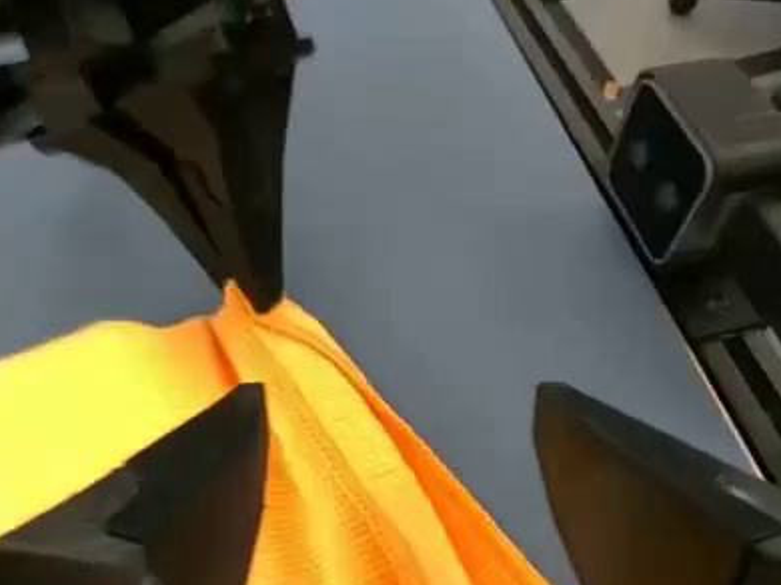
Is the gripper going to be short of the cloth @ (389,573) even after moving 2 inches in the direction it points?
no
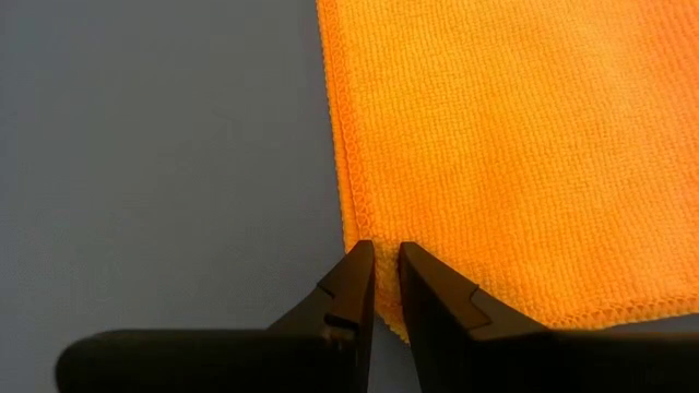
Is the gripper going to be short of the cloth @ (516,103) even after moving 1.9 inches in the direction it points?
no
